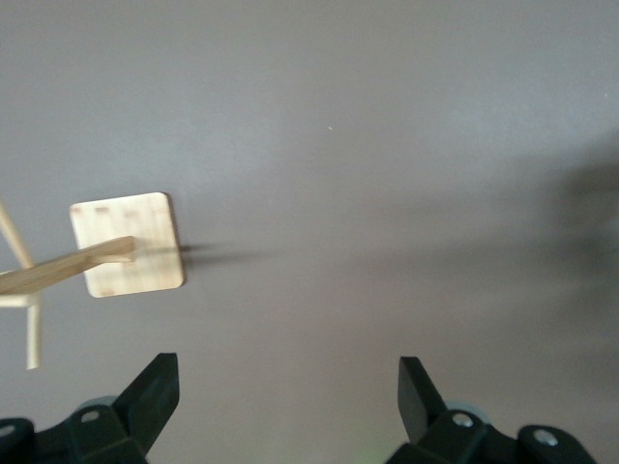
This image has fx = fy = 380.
Not the pixel distance, the real one: how far is the spot at x=567, y=403 from the spot at x=126, y=352?
Options: 43.6 inches | 30.9 inches | 21.9 inches
-> 30.9 inches
If I drew a straight line from the spot at x=310, y=158 to the spot at x=1, y=315, how long would it be?
Options: 23.4 inches | 49.7 inches
-> 23.4 inches
Check whether the distance from the camera to the spot at x=1, y=315 is below 10 inches.
Options: Yes | No
-> No
Tell me how far into the scene the spot at x=310, y=158 sits, measured from the camera.
Options: 23.5 inches | 14.5 inches
-> 23.5 inches
Camera-to-spot at x=126, y=352 range?
Options: 13.0 inches | 25.5 inches
-> 25.5 inches
Distance of the spot at x=216, y=39 from the lens?
Options: 22.4 inches | 84.1 inches | 43.4 inches | 163.1 inches
-> 22.4 inches
how far away is the spot at x=397, y=175 from the camera in this shot
Options: 5.9 inches | 3.0 inches | 23.7 inches | 11.9 inches
-> 23.7 inches
